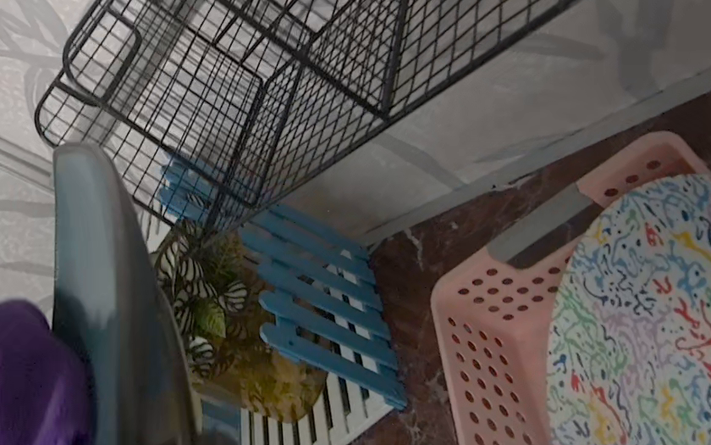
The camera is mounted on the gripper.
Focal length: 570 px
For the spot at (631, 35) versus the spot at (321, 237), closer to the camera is the spot at (631, 35).
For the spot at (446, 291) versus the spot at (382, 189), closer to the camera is the spot at (446, 291).
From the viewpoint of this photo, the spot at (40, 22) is 0.547 metres away.
